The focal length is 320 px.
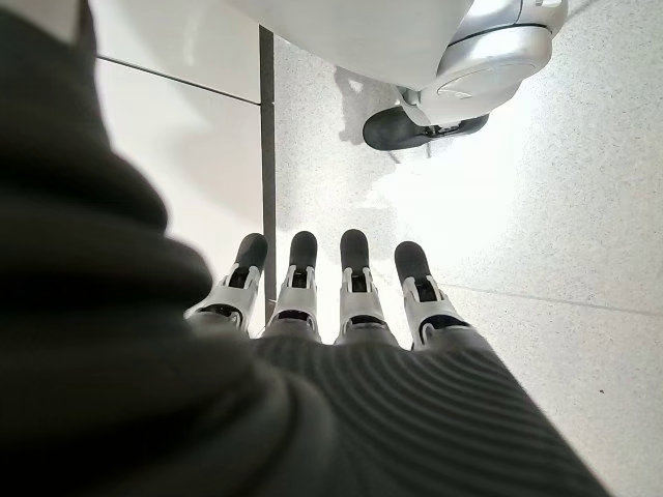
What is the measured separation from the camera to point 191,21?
37.0 cm

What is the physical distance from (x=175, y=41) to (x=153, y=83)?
60mm

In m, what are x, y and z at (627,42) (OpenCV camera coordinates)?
(0.410, -0.240, 0.427)

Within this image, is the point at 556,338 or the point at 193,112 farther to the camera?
the point at 556,338

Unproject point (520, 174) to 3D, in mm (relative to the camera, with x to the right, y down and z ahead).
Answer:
(319, -83, 500)

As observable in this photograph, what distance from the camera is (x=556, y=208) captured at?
49.3cm

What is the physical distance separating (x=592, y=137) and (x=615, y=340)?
309mm

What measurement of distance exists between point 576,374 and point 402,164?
0.439 metres

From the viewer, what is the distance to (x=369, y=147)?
56.9 cm

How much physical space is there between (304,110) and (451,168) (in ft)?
0.893

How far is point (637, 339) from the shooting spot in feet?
1.628

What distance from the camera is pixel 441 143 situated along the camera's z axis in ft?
1.735

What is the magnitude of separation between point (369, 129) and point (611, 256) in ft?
1.308

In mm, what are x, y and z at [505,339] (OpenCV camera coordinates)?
(332, 187, 562)

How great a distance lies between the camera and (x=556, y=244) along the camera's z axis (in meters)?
0.504

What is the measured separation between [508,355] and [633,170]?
1.091 feet

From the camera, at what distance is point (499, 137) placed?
19.64 inches

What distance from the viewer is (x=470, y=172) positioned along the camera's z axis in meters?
0.523

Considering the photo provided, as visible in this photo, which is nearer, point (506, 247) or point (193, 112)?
point (193, 112)

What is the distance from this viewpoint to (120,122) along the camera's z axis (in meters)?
0.297

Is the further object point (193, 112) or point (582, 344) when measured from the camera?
point (582, 344)
